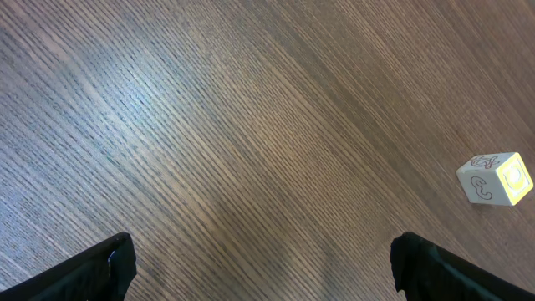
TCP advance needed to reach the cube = 97 mm
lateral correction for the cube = right
